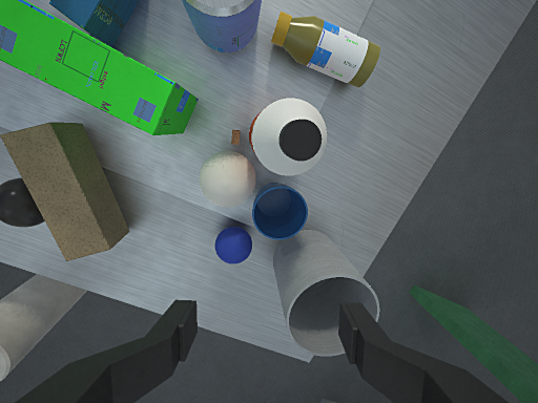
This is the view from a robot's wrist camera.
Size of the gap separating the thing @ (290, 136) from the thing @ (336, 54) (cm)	5.0 cm
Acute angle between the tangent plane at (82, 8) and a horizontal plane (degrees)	0 deg
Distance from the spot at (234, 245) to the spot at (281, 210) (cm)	8.0 cm
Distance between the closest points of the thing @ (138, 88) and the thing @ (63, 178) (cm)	4.3 cm
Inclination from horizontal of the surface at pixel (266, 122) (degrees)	55 deg
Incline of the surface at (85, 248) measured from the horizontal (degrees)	0 deg
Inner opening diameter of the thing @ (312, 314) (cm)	9.4 cm
